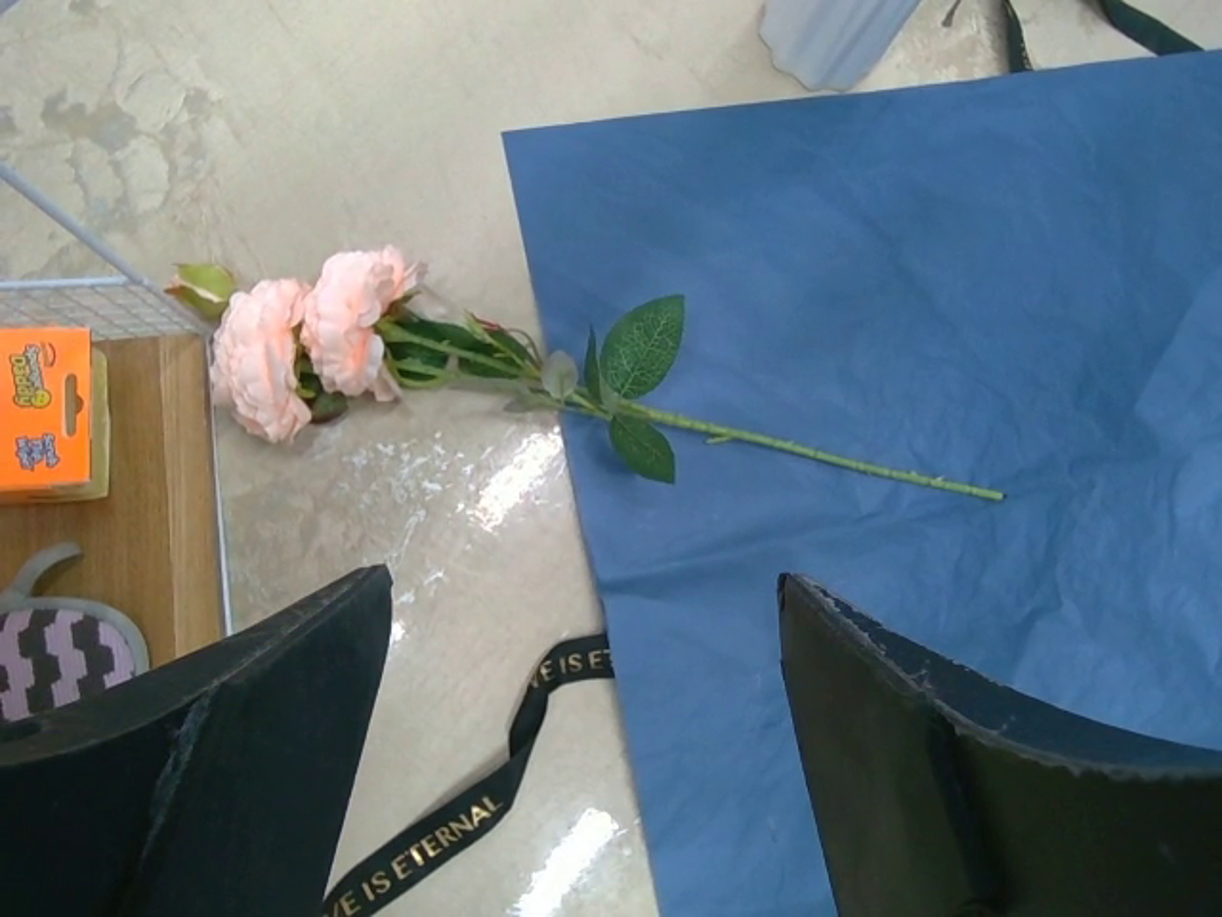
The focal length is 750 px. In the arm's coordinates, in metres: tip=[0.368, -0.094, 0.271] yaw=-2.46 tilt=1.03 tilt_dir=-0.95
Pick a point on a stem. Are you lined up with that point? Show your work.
Stem: at (745, 434)
Spot straight below the gripper: (547, 598)
Error right in the image ≈ 0.110 m
Error up in the image ≈ 0.093 m
Image right, in the arm's axes = (cos(yaw), sin(yaw)) = (cos(-2.46), sin(-2.46)) = (-0.777, -0.630)
Image up, in the arm's axes = (-sin(yaw), cos(yaw)) = (0.630, -0.777)
Move = error right × image right + error up × image up = 0.110 × (-0.777, -0.630) + 0.093 × (0.630, -0.777) = (-0.027, -0.142) m
Target = tip + move = (0.368, -0.094) + (-0.027, -0.142) = (0.341, -0.236) m
Distance to move = √((-0.027)² + (-0.142)²) = 0.145 m
Lined up (within 0.02 m)? 0.145 ≥ 0.02, so no
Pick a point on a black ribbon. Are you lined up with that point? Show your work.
Black ribbon: at (422, 849)
Spot straight below the gripper: (547, 598)
Error right in the image ≈ -0.059 m
Error up in the image ≈ -0.123 m
Image right, in the arm's axes = (cos(yaw), sin(yaw)) = (cos(-2.46), sin(-2.46)) = (-0.777, -0.630)
Image up, in the arm's axes = (-sin(yaw), cos(yaw)) = (0.630, -0.777)
Move = error right × image right + error up × image up = -0.059 × (-0.777, -0.630) + (-0.123) × (0.630, -0.777) = (-0.032, 0.133) m
Target = tip + move = (0.368, -0.094) + (-0.032, 0.133) = (0.336, 0.039) m
Distance to move = √((-0.032)² + 0.133²) = 0.137 m
Lined up (within 0.02 m)? 0.137 ≥ 0.02, so no
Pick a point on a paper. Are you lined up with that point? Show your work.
Paper: at (957, 281)
Spot straight below the gripper: (547, 598)
Error right in the image ≈ 0.253 m
Error up in the image ≈ 0.198 m
Image right, in the arm's axes = (cos(yaw), sin(yaw)) = (cos(-2.46), sin(-2.46)) = (-0.777, -0.630)
Image up, in the arm's axes = (-sin(yaw), cos(yaw)) = (0.630, -0.777)
Move = error right × image right + error up × image up = 0.253 × (-0.777, -0.630) + 0.198 × (0.630, -0.777) = (-0.072, -0.313) m
Target = tip + move = (0.368, -0.094) + (-0.072, -0.313) = (0.296, -0.407) m
Distance to move = √((-0.072)² + (-0.313)²) = 0.321 m
Lined up (within 0.02 m)? 0.321 ≥ 0.02, so no
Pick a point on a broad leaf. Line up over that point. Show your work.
Broad leaf: at (642, 342)
Spot straight below the gripper: (547, 598)
Error right in the image ≈ 0.037 m
Error up in the image ≈ 0.113 m
Image right, in the arm's axes = (cos(yaw), sin(yaw)) = (cos(-2.46), sin(-2.46)) = (-0.777, -0.630)
Image up, in the arm's axes = (-sin(yaw), cos(yaw)) = (0.630, -0.777)
Move = error right × image right + error up × image up = 0.037 × (-0.777, -0.630) + 0.113 × (0.630, -0.777) = (0.042, -0.111) m
Target = tip + move = (0.368, -0.094) + (0.042, -0.111) = (0.410, -0.205) m
Distance to move = √(0.042² + (-0.111)²) = 0.119 m
Already lined up (within 0.02 m)? 0.119 ≥ 0.02, so no
